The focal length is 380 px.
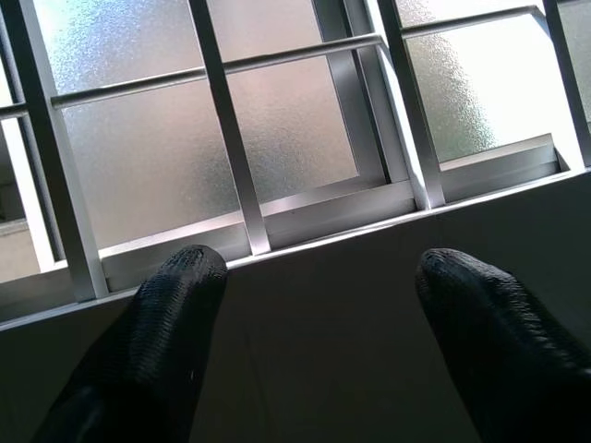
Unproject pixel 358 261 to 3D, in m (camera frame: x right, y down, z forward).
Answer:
(0.058, 0.039, 0.361)

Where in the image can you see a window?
[277,119]

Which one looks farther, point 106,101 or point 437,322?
point 106,101

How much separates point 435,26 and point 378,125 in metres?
0.15

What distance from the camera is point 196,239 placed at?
44.4 centimetres

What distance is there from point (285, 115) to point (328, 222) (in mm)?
157

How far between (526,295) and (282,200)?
43.2 centimetres

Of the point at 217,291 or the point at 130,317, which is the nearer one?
the point at 130,317

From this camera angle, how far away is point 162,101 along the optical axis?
1.565 feet

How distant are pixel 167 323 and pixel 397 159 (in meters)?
0.45

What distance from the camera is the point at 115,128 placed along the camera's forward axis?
0.47 meters

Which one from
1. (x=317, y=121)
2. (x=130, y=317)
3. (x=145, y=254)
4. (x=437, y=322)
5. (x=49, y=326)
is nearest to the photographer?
(x=130, y=317)

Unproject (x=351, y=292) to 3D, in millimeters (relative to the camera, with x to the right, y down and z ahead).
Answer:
(51, 68, 359)

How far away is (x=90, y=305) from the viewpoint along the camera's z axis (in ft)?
1.11

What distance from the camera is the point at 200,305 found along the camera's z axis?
0.265 ft

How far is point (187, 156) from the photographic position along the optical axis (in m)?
0.48

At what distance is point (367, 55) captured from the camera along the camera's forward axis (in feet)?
1.57

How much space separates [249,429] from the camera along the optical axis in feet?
1.15
